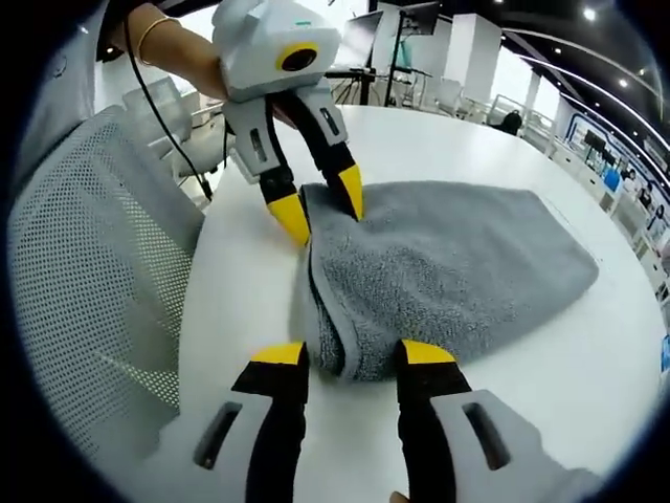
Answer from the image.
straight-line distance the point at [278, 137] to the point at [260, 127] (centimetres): 24.4
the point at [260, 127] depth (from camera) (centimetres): 13.4
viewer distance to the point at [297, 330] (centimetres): 12.9
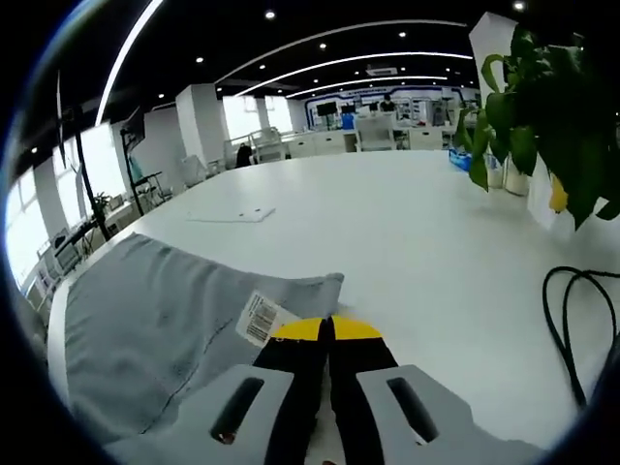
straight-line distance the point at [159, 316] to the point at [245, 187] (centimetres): 49.3
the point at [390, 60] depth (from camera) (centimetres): 407.3
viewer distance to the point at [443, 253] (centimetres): 19.0
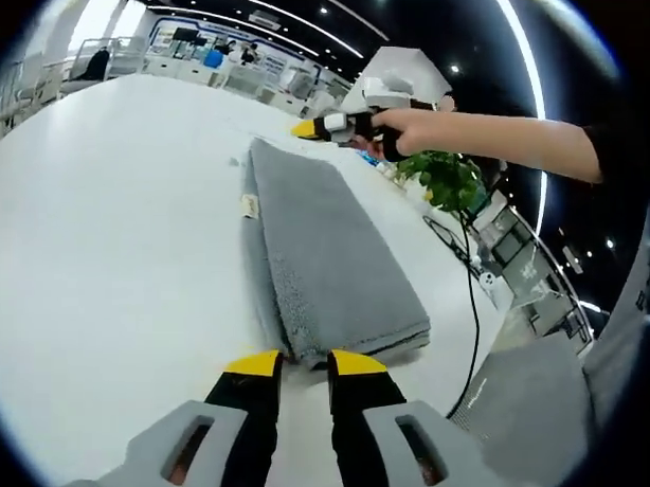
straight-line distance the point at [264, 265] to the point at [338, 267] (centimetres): 6.8
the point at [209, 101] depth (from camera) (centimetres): 51.8
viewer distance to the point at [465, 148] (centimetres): 21.8
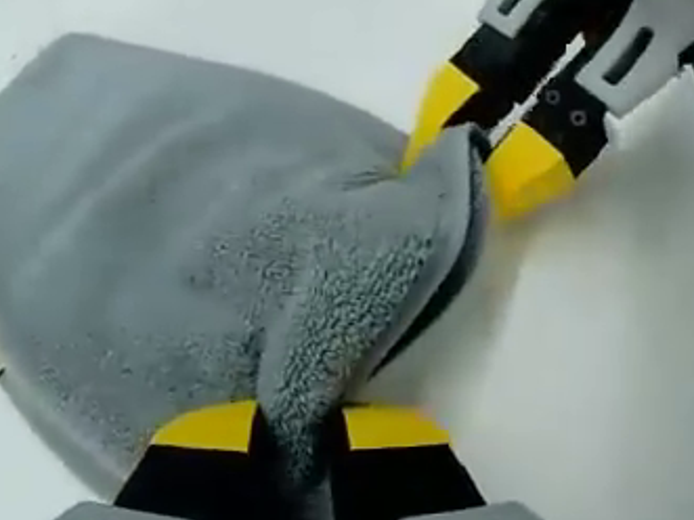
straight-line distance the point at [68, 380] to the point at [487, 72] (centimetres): 18.6
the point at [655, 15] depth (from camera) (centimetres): 10.6
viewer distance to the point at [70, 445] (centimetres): 11.9
